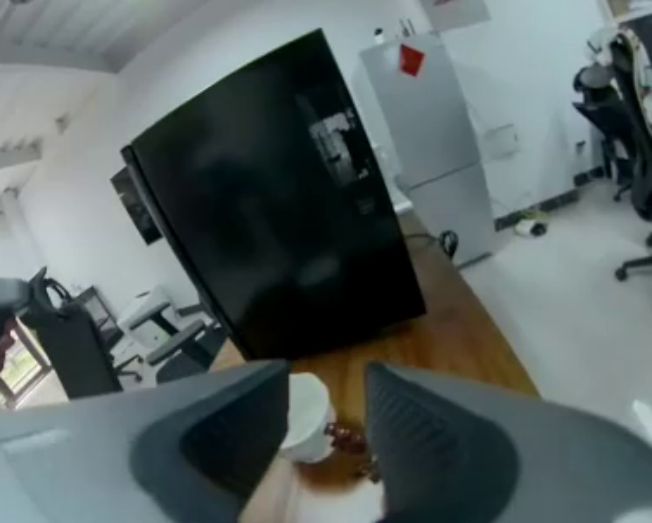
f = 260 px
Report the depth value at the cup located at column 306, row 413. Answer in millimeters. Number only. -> 310
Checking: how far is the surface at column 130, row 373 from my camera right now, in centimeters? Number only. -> 220.3
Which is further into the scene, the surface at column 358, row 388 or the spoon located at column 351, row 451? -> surface at column 358, row 388
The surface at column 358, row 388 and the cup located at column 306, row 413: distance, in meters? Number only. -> 0.100
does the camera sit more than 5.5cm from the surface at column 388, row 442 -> yep
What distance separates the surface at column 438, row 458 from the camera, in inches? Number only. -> 2.8
